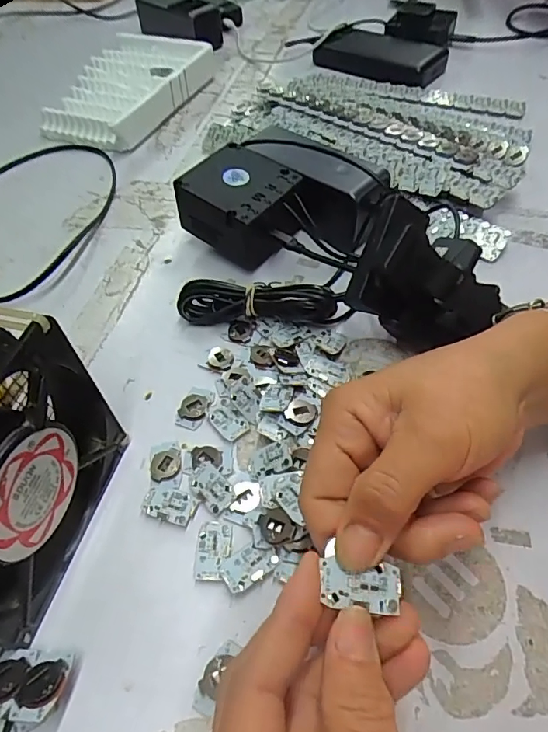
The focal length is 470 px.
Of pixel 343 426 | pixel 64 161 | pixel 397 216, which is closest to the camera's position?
pixel 343 426

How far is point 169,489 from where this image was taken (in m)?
0.275

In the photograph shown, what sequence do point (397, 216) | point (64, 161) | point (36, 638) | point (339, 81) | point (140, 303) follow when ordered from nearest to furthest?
point (36, 638) < point (397, 216) < point (140, 303) < point (64, 161) < point (339, 81)

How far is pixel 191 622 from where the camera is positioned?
0.774 ft

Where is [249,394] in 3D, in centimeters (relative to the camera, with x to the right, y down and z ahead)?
(-1.5, 1.8, 30.1)

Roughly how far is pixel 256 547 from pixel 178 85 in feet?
1.741

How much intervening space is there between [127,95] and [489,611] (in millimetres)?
596

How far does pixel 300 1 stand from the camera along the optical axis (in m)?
0.798

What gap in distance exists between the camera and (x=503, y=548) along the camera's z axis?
0.249 meters

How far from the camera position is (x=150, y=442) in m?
0.298

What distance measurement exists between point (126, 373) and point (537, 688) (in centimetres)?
28.9

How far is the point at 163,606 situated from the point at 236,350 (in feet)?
0.545

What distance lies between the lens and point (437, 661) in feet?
0.725

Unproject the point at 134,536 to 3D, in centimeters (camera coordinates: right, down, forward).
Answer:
(-7.7, 9.4, 26.2)

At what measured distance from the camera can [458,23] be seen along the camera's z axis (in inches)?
23.96

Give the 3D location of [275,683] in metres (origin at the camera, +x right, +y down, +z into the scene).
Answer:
(0.001, 0.098, 0.147)

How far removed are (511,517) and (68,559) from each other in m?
0.241

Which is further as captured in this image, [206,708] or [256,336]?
[256,336]

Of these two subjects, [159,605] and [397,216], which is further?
[397,216]

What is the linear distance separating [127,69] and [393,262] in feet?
1.685

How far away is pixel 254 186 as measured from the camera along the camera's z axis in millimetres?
362

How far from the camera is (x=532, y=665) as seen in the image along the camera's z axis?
21.8cm

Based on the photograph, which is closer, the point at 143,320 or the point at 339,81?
the point at 143,320
